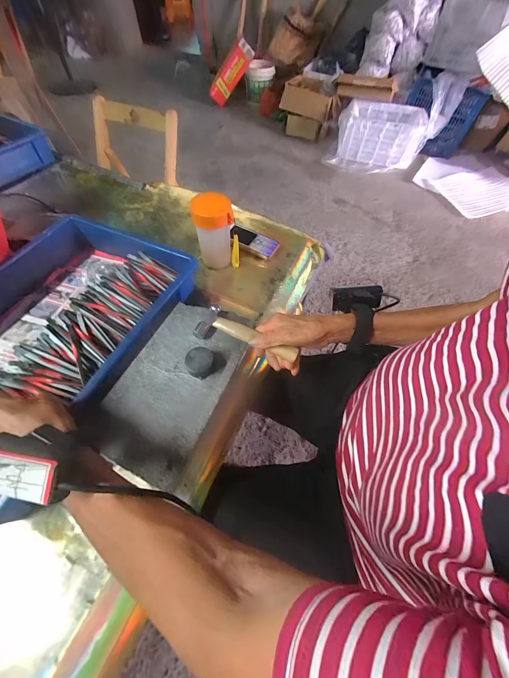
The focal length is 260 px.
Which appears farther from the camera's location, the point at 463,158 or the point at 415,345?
the point at 463,158

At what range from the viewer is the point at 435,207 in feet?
5.015

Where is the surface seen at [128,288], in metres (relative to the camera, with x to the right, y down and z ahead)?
(-0.207, -0.087, 0.427)

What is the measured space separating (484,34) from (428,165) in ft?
2.310

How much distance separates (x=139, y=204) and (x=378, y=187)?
1607mm

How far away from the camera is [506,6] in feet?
4.334

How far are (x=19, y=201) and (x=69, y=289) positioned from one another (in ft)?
1.103

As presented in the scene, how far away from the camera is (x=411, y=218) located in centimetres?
147.4

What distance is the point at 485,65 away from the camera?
1352 millimetres

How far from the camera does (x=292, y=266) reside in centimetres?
55.7

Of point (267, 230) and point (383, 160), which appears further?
point (383, 160)

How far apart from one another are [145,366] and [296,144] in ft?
7.583

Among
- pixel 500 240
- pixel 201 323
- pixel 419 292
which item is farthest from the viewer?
pixel 500 240

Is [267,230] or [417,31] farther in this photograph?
[417,31]

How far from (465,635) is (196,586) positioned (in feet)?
0.437

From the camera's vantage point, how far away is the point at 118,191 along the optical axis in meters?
0.648

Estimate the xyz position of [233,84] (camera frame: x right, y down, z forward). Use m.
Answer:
(-0.173, -2.107, 2.021)

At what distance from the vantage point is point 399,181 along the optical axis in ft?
5.450

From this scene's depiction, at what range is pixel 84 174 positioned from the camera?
2.194 ft

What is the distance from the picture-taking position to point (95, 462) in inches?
9.52

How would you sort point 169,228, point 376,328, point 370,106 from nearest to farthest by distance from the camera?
point 376,328, point 169,228, point 370,106

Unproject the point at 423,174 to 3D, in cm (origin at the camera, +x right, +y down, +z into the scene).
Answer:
(111.7, -110.5, 166.2)

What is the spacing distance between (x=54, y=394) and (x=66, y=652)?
0.252 metres
